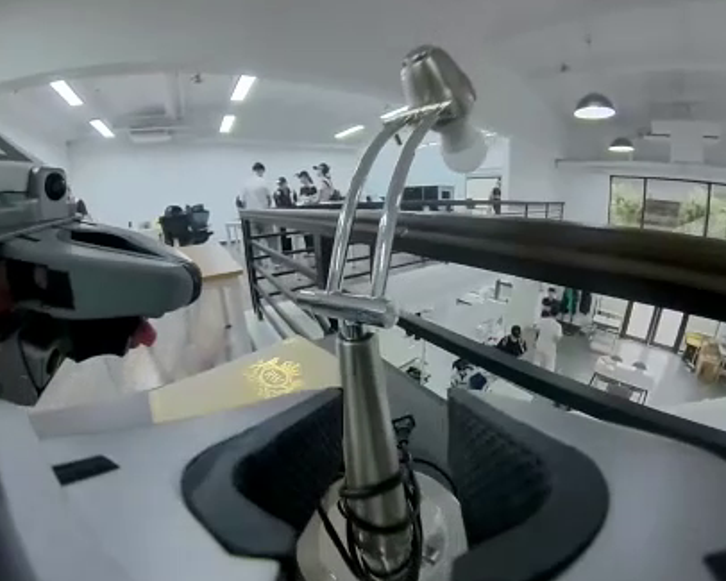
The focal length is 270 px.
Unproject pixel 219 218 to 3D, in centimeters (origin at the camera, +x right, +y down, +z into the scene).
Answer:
(-359.5, -169.1, 616.2)

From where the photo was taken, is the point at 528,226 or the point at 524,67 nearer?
the point at 528,226

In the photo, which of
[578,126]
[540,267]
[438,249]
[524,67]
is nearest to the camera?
[540,267]

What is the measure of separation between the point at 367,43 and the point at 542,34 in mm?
2823

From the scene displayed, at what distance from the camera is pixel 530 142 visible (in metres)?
4.501

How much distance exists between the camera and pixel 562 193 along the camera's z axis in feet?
20.617

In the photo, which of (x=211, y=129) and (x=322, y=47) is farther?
(x=211, y=129)

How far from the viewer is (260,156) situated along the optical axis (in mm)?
6151

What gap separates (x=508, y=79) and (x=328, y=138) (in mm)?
4699

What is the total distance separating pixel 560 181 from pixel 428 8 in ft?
20.728

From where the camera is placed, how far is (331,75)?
2148mm

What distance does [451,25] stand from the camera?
237.9cm

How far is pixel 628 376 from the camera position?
389.1 cm

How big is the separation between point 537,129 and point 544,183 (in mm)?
1557

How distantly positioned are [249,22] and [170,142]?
525.7 centimetres

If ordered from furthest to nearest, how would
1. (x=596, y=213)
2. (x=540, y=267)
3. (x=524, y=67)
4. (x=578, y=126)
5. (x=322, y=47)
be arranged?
(x=596, y=213) → (x=578, y=126) → (x=524, y=67) → (x=322, y=47) → (x=540, y=267)

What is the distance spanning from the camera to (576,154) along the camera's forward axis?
5365 millimetres

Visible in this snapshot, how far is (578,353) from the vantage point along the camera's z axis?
576.7 centimetres

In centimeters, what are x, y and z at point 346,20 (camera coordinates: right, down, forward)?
(-23.4, -262.6, 188.8)

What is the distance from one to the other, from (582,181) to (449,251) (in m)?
8.480

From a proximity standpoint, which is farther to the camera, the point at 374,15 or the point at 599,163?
the point at 599,163

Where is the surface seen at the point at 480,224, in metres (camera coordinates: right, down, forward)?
(0.182, -0.101, 0.384)

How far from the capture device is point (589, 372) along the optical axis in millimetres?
5009
